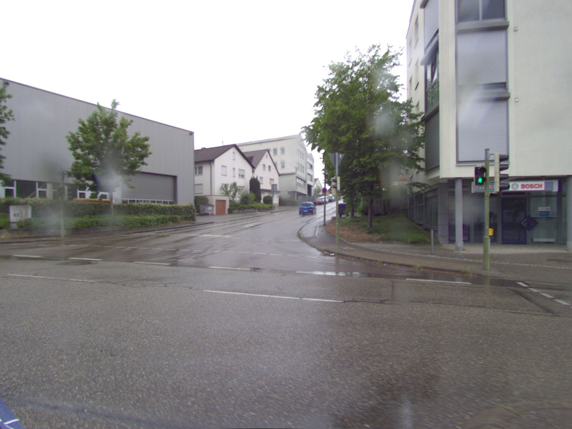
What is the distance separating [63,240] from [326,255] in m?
16.0

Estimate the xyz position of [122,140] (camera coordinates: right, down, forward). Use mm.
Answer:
(-12314, -5426, 26147)

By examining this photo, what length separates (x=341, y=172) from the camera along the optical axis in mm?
17983

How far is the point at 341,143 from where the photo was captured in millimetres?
19233

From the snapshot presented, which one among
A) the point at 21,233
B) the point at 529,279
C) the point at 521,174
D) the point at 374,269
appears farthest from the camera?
the point at 21,233

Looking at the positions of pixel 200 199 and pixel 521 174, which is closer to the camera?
pixel 521 174

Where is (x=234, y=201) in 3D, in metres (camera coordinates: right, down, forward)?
(-7.84, -1.92, 53.93)

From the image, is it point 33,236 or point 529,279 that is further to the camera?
point 33,236

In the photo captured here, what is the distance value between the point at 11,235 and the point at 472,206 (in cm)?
2546

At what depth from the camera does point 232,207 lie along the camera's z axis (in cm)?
5340

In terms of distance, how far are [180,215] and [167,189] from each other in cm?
1317

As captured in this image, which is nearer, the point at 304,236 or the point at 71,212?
the point at 304,236

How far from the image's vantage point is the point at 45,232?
69.7ft

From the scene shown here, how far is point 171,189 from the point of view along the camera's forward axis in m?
44.0

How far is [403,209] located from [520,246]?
13637 mm

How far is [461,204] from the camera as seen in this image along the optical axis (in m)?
17.7

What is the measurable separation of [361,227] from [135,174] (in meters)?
17.9

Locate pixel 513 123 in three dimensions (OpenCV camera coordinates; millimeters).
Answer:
(8874, -3464, 14502)

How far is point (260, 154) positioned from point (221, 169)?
2226 centimetres

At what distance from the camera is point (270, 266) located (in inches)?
474

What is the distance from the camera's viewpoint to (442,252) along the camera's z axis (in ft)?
50.2

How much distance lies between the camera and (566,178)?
16165 mm

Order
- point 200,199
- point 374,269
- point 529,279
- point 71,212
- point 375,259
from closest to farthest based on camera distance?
1. point 529,279
2. point 374,269
3. point 375,259
4. point 71,212
5. point 200,199
